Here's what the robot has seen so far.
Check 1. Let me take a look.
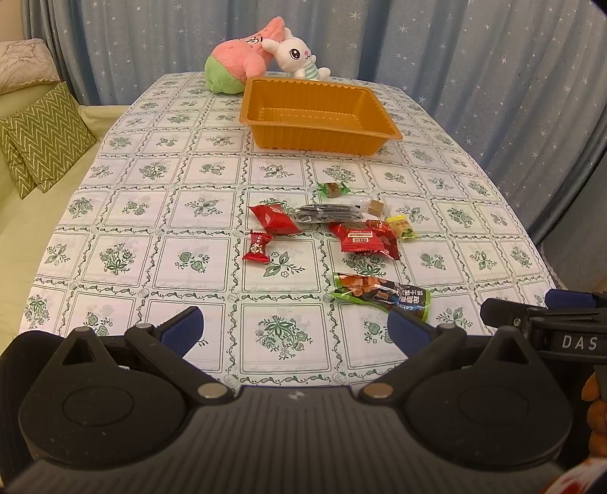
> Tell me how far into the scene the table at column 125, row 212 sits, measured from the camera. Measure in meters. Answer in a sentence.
That's 0.344 m.
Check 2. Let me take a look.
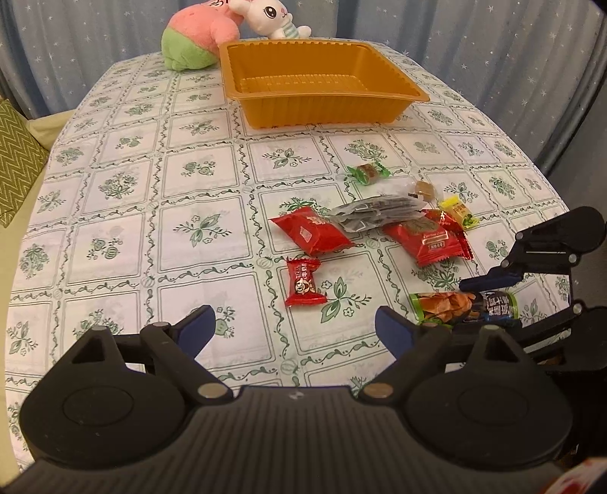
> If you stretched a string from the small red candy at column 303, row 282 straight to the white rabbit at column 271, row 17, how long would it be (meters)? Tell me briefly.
About 0.520 m apart.
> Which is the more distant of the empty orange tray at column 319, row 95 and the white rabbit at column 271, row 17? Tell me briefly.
Farther: the white rabbit
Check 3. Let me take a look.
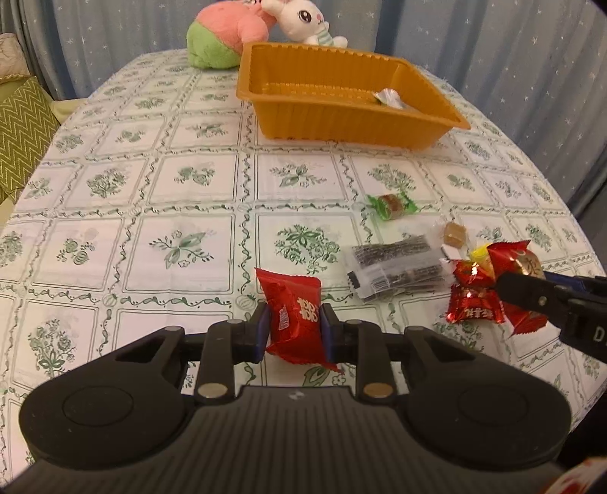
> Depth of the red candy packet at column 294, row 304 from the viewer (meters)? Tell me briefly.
0.141 m, roughly.
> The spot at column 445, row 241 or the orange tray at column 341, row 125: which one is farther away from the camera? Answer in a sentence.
I think the orange tray at column 341, row 125.
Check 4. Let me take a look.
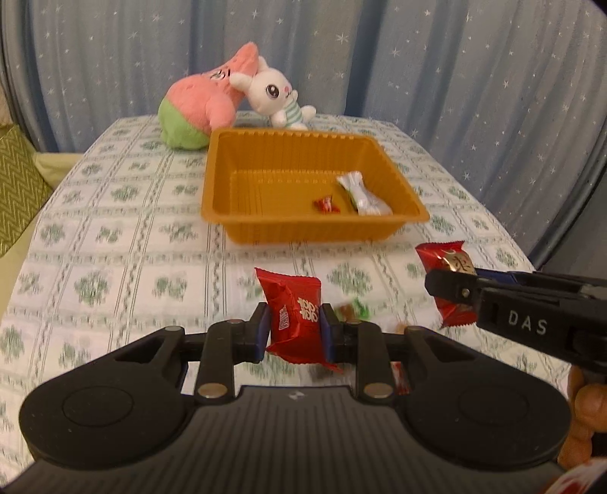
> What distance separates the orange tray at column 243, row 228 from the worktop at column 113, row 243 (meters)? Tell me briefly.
Best guess: 0.178 m.
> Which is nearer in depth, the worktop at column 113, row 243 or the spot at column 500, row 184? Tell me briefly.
Going with the worktop at column 113, row 243.
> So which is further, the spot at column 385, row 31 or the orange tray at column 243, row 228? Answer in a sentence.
The spot at column 385, row 31 is more distant.
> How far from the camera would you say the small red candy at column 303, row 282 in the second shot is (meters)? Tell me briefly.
0.209 m from the camera.
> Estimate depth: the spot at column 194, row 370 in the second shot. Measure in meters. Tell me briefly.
Roughly 0.069 m.
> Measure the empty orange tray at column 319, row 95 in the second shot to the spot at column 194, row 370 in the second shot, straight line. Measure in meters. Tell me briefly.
Around 0.306 m, point to point.
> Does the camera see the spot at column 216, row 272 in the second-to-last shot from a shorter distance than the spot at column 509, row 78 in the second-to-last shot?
yep
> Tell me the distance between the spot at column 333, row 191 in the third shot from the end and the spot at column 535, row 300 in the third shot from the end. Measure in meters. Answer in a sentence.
My estimate is 0.266 m.
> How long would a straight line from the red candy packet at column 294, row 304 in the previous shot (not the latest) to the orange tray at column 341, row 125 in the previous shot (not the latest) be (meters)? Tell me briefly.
About 0.219 m.
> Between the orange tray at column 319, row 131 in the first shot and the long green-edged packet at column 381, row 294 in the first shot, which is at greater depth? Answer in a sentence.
It's the orange tray.
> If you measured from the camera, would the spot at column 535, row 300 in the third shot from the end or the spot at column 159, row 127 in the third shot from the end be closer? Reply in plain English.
The spot at column 535, row 300 in the third shot from the end.
